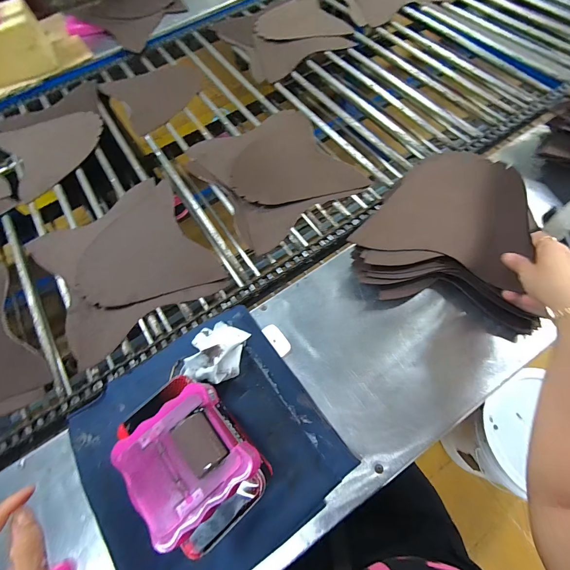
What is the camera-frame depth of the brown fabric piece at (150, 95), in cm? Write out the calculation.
Opposite edges: (111, 99), (200, 74)
Real span across the view ≈ 24.0 cm
Apparent span = √((200 - 111)² + (99 - 74)²) = 92 px
Focal length ≈ 300 px
Distance = focal length × real span / apparent span = 300 × 24.0 / 92 = 78.3 cm
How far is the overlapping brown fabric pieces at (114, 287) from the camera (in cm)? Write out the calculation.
Opposite edges: (66, 338), (218, 258)
Real span across the view ≈ 32.0 cm
Apparent span = √((218 - 66)² + (338 - 258)²) = 172 px
Distance = focal length × real span / apparent span = 300 × 32.0 / 172 = 55.8 cm
